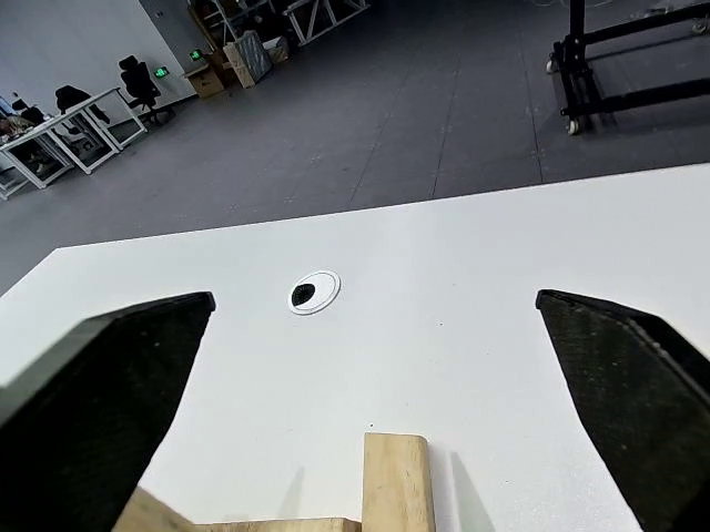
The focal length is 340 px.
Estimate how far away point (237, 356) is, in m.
0.328
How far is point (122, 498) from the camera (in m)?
0.064
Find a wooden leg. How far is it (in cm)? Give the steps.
Pixel: (397, 501)
Opposite edges: (364, 482), (429, 482)
Size in the image = 429 - 364 = 65 px
True size ~ 3.7 cm
Depth = focal length * true size / size in the image = 340 * 3.7 / 65 = 19.4 cm
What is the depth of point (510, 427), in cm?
20.3
